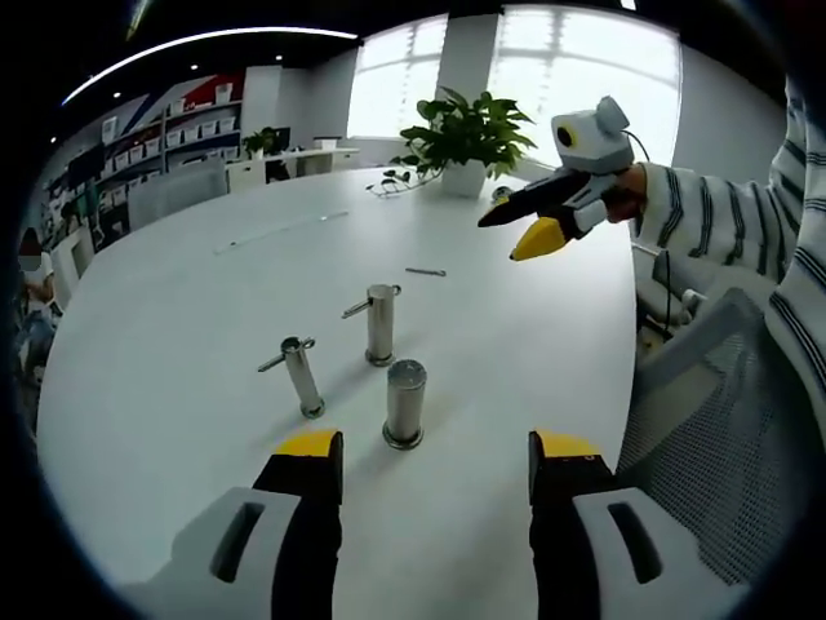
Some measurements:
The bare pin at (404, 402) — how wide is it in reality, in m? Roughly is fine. 0.02 m.
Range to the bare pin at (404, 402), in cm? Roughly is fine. 13 cm.
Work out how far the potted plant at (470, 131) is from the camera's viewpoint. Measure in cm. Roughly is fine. 64 cm.
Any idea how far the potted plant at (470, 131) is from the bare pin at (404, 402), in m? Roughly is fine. 0.76 m.
